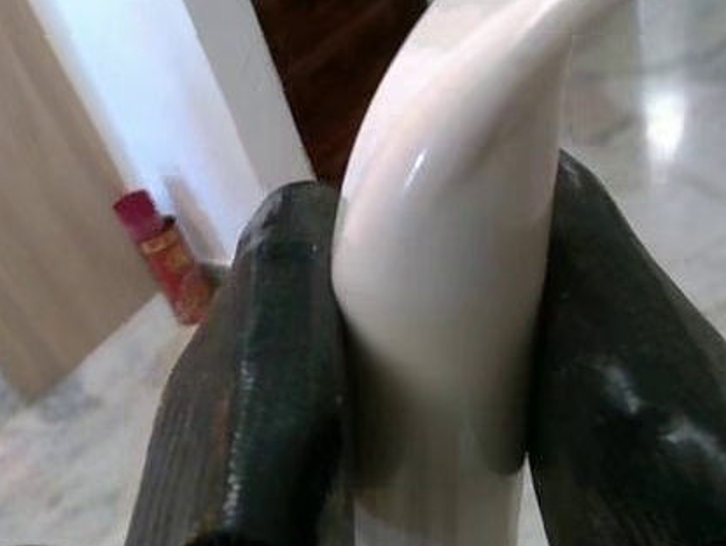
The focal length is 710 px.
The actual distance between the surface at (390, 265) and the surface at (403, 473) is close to 1.0 inches.
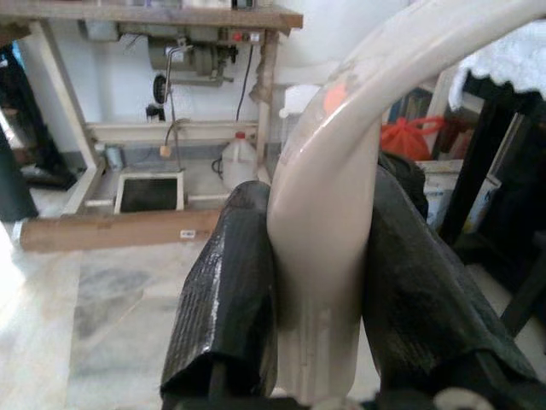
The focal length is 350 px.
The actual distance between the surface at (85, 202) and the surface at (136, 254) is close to 12.3 inches.
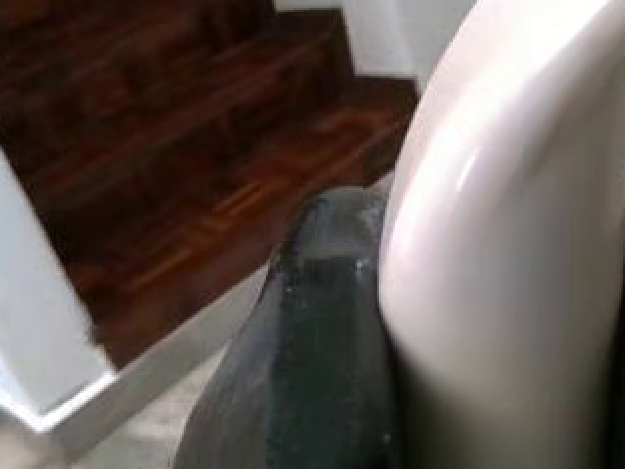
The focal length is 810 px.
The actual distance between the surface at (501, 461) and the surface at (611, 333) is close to 0.6 inches.
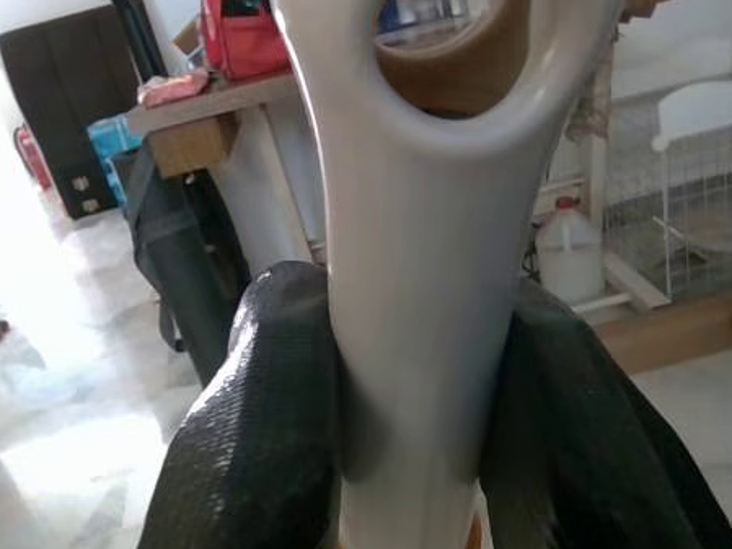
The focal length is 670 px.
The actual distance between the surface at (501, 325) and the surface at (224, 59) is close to 45.8 inches.
